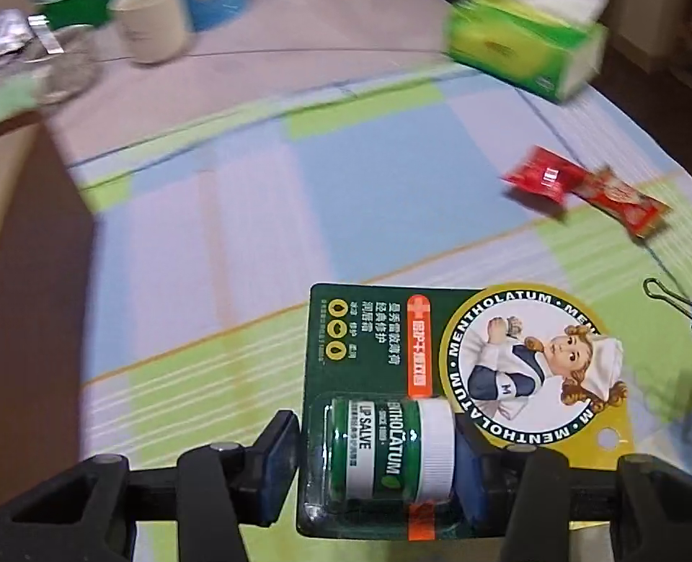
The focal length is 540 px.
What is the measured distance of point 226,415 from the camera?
30.2cm

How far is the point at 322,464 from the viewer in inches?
5.92

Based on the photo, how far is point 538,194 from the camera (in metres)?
0.37

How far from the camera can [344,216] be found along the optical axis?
39.4cm

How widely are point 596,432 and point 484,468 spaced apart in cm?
7.3

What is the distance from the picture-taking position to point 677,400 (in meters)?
0.28

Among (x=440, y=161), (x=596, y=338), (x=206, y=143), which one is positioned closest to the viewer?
(x=596, y=338)

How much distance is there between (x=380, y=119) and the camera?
1.535 ft

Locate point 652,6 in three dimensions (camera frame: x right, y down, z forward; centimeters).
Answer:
(122.6, -113.3, 171.2)

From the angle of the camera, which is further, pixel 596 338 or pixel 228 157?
pixel 228 157

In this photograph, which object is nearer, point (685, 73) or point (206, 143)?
point (206, 143)

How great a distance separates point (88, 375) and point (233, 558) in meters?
0.31

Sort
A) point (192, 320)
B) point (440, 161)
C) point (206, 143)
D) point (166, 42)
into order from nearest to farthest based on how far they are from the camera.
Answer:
point (192, 320)
point (440, 161)
point (206, 143)
point (166, 42)

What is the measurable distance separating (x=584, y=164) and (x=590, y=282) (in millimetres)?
129

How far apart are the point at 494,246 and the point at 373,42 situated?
337 millimetres

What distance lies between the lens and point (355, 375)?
0.551ft

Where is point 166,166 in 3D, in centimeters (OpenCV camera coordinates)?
(-16.1, -10.3, 45.5)

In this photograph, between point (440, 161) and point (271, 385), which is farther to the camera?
point (440, 161)

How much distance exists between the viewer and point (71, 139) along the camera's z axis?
516 mm

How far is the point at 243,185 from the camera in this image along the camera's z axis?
0.42 meters

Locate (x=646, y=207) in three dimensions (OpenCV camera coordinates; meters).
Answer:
(0.224, -0.057, 0.355)

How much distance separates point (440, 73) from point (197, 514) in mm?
515

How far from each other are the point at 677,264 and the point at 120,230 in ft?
1.42
